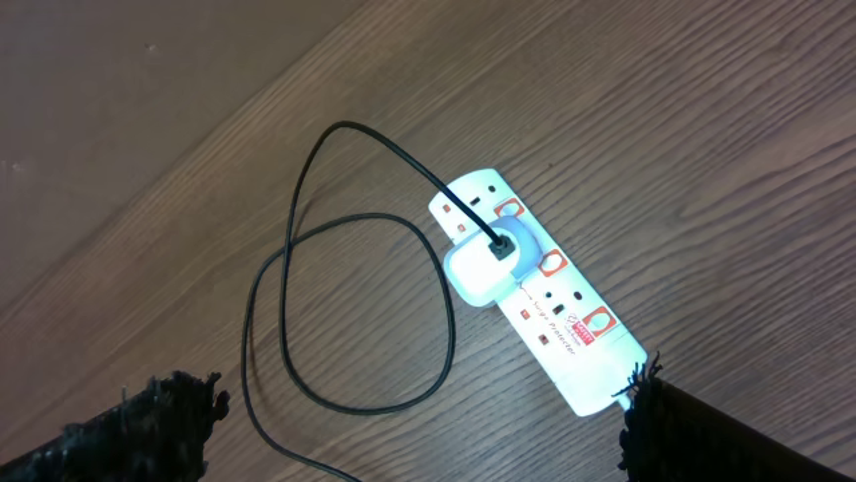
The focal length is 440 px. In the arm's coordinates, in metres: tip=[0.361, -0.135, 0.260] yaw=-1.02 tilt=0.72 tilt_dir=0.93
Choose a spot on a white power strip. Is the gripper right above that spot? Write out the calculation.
White power strip: at (578, 339)
Spot straight below the gripper: (529, 356)
Error right in the picture ~ 0.037 m
Error up in the picture ~ 0.012 m
Picture right, in the arm's axes = (cos(yaw), sin(yaw)) = (cos(-1.02), sin(-1.02)) = (0.523, -0.852)
Picture up, in the arm's axes = (-sin(yaw), cos(yaw)) = (0.852, 0.523)
Move = error right * picture right + error up * picture up = 0.037 * (0.523, -0.852) + 0.012 * (0.852, 0.523) = (0.030, -0.025) m
Target = tip + move = (0.361, -0.135) + (0.030, -0.025) = (0.391, -0.160) m
Length of the move = sqrt(0.030**2 + (-0.025)**2) = 0.039 m
Lined up (within 0.02 m)? 0.039 >= 0.02, so no
